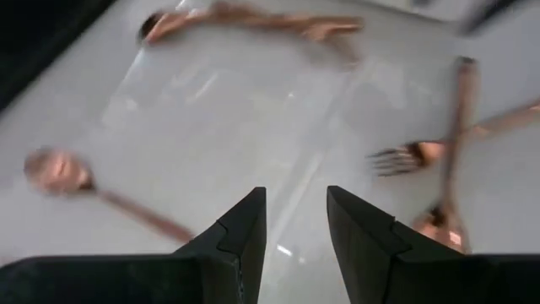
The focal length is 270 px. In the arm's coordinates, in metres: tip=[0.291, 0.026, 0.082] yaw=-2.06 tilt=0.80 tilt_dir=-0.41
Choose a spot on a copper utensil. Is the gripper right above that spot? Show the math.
Copper utensil: at (59, 173)
Going straight down, the gripper lands at: (298, 238)
Error right in the picture ≈ -0.194 m
Error up in the picture ≈ 0.053 m
Picture right, in the arm's axes = (cos(yaw), sin(yaw)) = (cos(-2.06), sin(-2.06)) = (-0.470, -0.883)
Picture up, in the arm's axes = (-sin(yaw), cos(yaw)) = (0.883, -0.470)
Move = error right × picture right + error up × picture up = -0.194 × (-0.470, -0.883) + 0.053 × (0.883, -0.470) = (0.138, 0.146) m
Target = tip + move = (0.291, 0.026) + (0.138, 0.146) = (0.429, 0.172) m
Distance to move = √(0.138² + 0.146²) = 0.201 m
Lined up (within 0.02 m)? 0.201 ≥ 0.02, so no
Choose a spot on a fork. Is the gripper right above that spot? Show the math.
Fork: at (407, 159)
Going straight down, the gripper lands at: (298, 238)
Error right in the picture ≈ 0.085 m
Error up in the picture ≈ 0.055 m
Picture right, in the arm's axes = (cos(yaw), sin(yaw)) = (cos(-2.06), sin(-2.06)) = (-0.470, -0.883)
Picture up, in the arm's axes = (-sin(yaw), cos(yaw)) = (0.883, -0.470)
Move = error right × picture right + error up × picture up = 0.085 × (-0.470, -0.883) + 0.055 × (0.883, -0.470) = (0.009, -0.101) m
Target = tip + move = (0.291, 0.026) + (0.009, -0.101) = (0.300, -0.075) m
Distance to move = √(0.009² + (-0.101)²) = 0.101 m
Lined up (within 0.02 m)? 0.101 ≥ 0.02, so no
